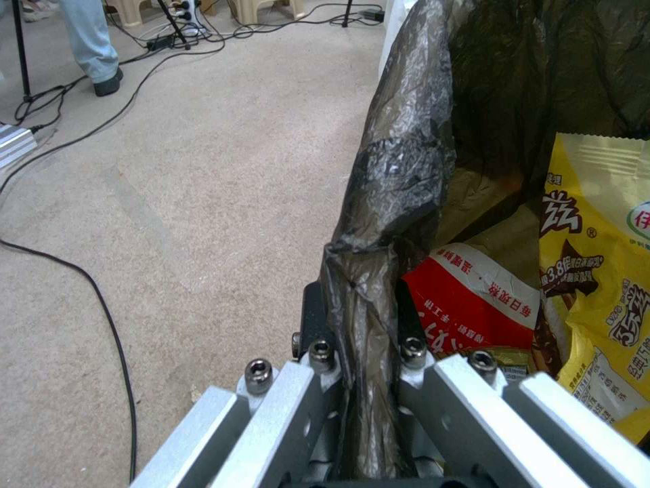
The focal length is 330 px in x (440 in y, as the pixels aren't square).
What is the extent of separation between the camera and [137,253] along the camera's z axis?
706 millimetres

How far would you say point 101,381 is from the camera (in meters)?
0.526

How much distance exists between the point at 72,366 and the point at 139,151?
57.7 cm

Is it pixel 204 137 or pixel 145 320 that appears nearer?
pixel 145 320

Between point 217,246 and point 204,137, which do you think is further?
point 204,137

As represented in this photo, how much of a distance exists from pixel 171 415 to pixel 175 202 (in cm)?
44.7

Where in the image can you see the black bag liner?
[399,170]

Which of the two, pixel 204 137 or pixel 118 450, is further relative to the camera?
pixel 204 137

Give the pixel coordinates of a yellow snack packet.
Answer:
[596, 272]

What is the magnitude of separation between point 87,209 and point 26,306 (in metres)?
0.241

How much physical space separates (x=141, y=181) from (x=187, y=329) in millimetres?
453

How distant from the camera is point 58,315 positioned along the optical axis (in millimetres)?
611

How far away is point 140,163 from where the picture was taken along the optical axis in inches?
36.85

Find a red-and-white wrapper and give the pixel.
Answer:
(474, 298)

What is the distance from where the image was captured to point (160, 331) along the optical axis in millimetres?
582

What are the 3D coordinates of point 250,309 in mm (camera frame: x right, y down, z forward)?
(-134, 87, 601)

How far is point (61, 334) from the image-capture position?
23.03 inches

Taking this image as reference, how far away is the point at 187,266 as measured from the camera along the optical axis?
67.6 centimetres

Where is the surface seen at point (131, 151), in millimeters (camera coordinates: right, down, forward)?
(-574, -212, 976)

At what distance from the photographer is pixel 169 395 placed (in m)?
0.509
